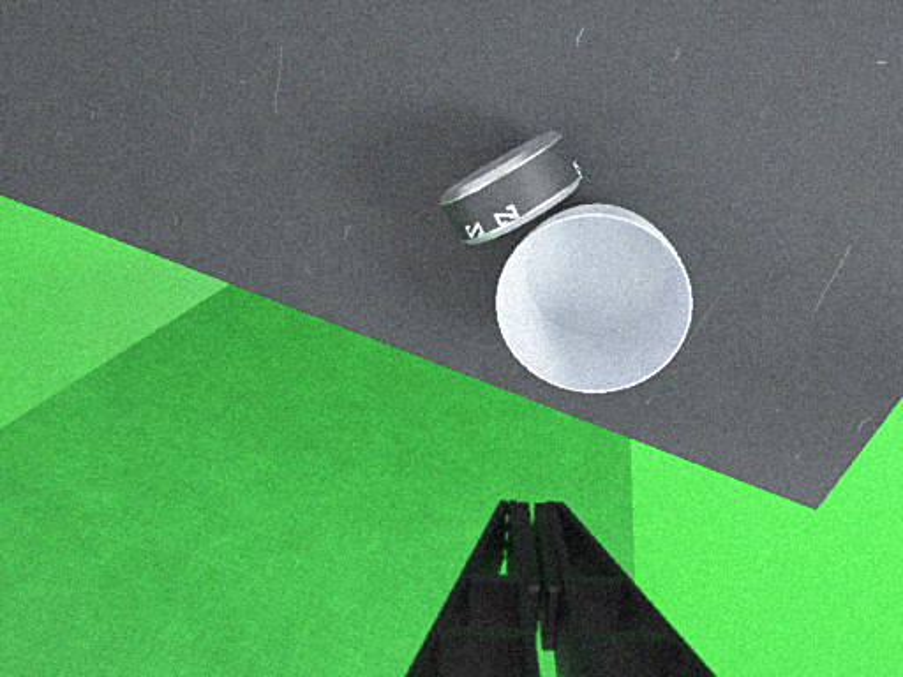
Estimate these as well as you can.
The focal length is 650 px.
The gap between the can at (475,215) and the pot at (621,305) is 0.8 centimetres.
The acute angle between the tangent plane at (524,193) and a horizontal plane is 21 degrees.
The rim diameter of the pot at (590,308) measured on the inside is 11.4 centimetres.
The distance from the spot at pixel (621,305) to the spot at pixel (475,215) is 14.1 centimetres.
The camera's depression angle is 62 degrees.
